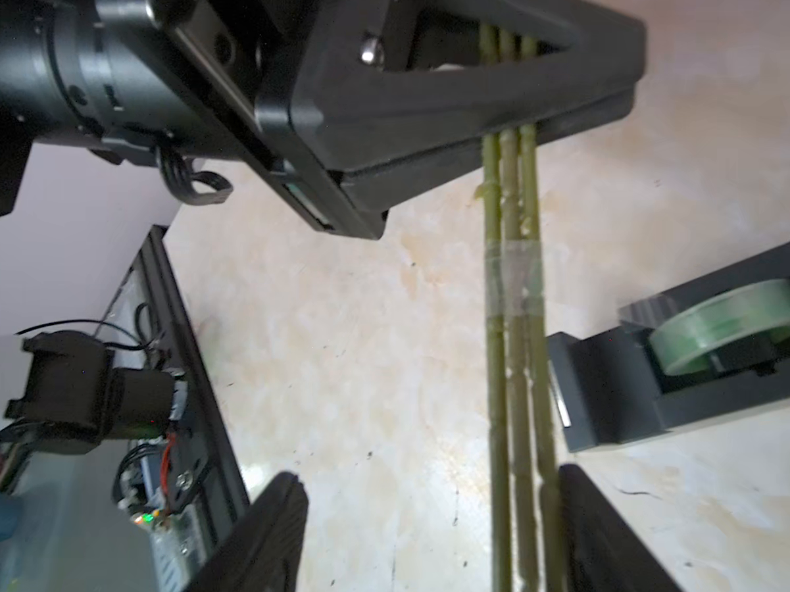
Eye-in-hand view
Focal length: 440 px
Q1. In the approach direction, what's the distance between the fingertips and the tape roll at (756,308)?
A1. The fingertips would draw even with the tape roll at (756,308) after a forward move of 5.6 centimeters.

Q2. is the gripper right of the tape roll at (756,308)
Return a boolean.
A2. False

